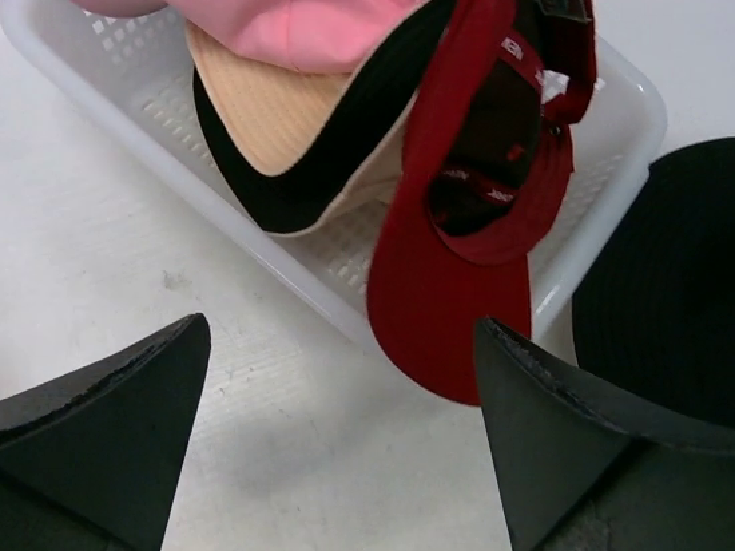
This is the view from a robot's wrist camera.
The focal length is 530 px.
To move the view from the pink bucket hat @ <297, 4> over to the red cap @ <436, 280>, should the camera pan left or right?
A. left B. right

B

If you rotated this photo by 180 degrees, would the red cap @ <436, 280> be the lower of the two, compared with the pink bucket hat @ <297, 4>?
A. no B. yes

A

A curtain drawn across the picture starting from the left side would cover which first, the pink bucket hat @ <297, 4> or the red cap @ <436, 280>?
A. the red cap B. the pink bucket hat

B

